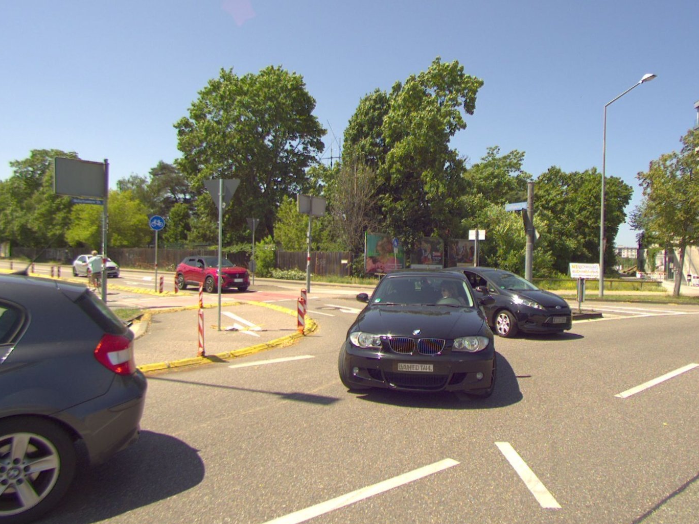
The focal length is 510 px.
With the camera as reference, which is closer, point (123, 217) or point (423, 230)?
point (423, 230)

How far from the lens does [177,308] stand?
1524 centimetres

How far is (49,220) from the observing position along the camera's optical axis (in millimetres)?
61996

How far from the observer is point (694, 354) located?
839 centimetres

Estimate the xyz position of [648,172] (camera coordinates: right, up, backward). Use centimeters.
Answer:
(1625, 469, -2705)

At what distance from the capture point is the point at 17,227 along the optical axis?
217 ft

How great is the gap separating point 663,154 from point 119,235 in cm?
5118

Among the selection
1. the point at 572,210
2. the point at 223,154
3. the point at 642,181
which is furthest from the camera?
the point at 572,210

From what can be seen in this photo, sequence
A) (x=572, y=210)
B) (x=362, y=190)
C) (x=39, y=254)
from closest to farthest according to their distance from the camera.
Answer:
(x=362, y=190) < (x=572, y=210) < (x=39, y=254)

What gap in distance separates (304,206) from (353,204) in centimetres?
1464

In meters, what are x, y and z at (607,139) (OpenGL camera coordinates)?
(13.13, 5.99, -25.37)

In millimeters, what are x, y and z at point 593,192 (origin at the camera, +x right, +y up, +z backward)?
(36249, 9898, -74118)

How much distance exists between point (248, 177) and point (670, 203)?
39029mm

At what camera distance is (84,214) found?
182 ft

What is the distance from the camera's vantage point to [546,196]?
6616cm

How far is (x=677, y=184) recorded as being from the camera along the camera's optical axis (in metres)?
26.5

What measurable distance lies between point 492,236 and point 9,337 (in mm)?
42644

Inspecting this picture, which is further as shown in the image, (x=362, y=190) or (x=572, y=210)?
(x=572, y=210)

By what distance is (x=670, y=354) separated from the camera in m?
8.37

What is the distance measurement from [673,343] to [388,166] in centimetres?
2662

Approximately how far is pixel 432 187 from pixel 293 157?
25110 millimetres

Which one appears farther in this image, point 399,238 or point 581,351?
point 399,238

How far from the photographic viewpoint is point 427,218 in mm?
36261
